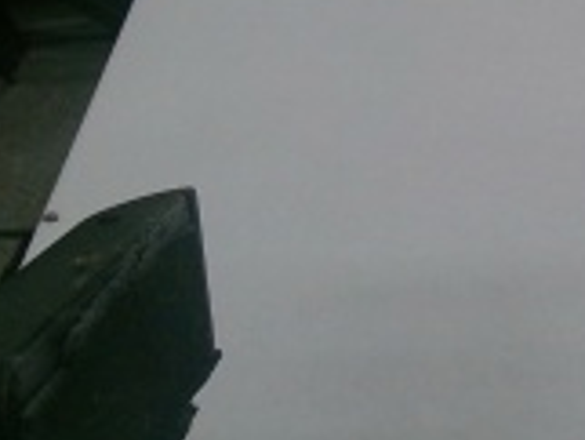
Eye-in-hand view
Prompt: Depth estimate for point (x=474, y=343), please. Use centimetres. Roughly is fine.
Response: approximately 17 cm

Prompt: Depth estimate for point (x=565, y=212), please. Use centimetres. Roughly is fine.
Response: approximately 19 cm

Prompt: Depth estimate for point (x=274, y=107), please. Use centimetres. Roughly is fine.
Response: approximately 24 cm

